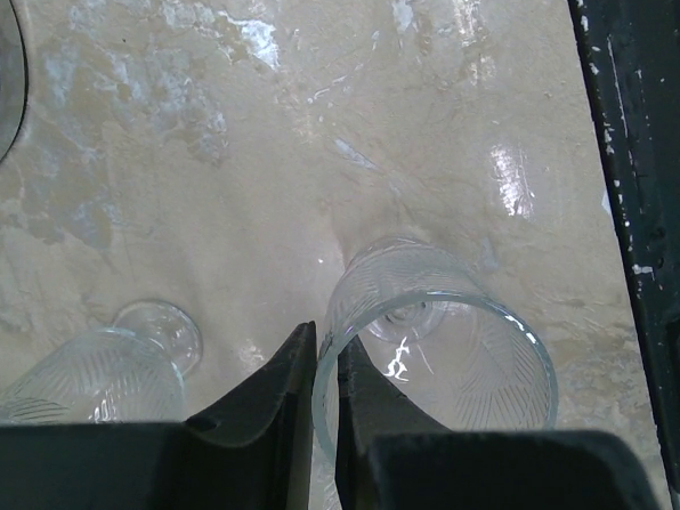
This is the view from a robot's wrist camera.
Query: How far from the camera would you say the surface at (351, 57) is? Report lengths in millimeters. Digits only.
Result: 215
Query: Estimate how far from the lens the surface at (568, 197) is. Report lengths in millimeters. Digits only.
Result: 231
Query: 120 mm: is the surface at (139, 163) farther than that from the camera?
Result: Yes
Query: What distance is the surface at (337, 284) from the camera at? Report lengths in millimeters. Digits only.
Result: 249
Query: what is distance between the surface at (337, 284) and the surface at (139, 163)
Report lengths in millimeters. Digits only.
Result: 122
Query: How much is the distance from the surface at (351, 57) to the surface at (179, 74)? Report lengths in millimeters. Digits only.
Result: 85
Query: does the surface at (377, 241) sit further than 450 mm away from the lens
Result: No
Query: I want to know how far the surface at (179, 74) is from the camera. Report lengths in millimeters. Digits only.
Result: 221
